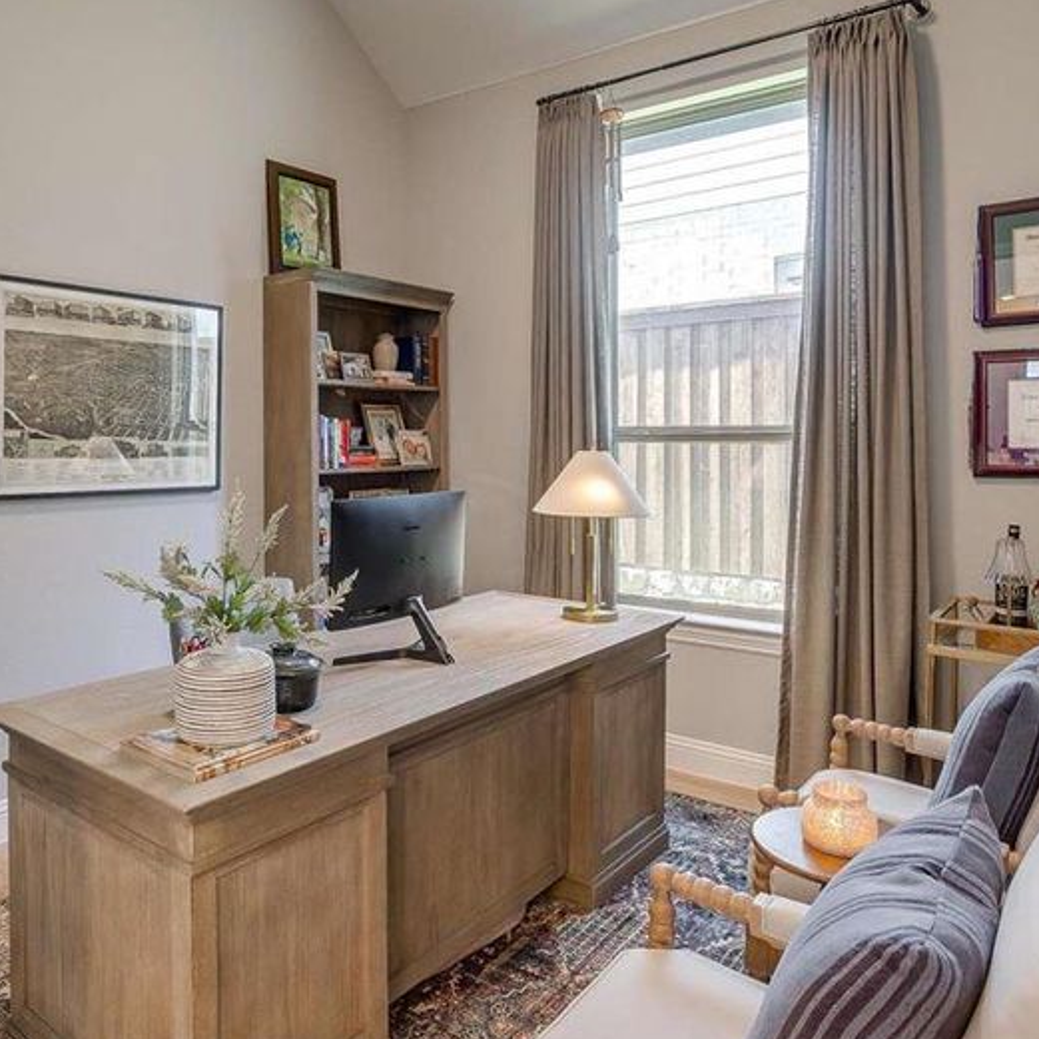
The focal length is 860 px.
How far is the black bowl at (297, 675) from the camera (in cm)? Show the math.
Edge pixels: (293, 645), (293, 714)
True size ≈ 15.3 cm
Size in pixels = 714 − 645 = 69 px
Distance from the camera = focal length × true size ÷ size in pixels = 860 × 15.3 ÷ 69 = 190.7 cm
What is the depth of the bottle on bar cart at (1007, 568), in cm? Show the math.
Edge pixels: (1009, 523), (1009, 625)
True size ≈ 31.9 cm
Size in pixels = 625 − 523 = 102 px
Distance from the camera = focal length × true size ÷ size in pixels = 860 × 31.9 ÷ 102 = 269.0 cm
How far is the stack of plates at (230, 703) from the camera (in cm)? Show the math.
Edge pixels: (172, 698), (276, 698)
True size ≈ 19.8 cm
Size in pixels = 276 − 172 = 104 px
Distance from the camera = focal length × true size ÷ size in pixels = 860 × 19.8 ÷ 104 = 163.7 cm
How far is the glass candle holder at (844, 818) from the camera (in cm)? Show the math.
Edge pixels: (840, 777), (840, 859)
True size ≈ 18.1 cm
Size in pixels = 859 − 777 = 82 px
Distance from the camera = focal length × true size ÷ size in pixels = 860 × 18.1 ÷ 82 = 189.8 cm
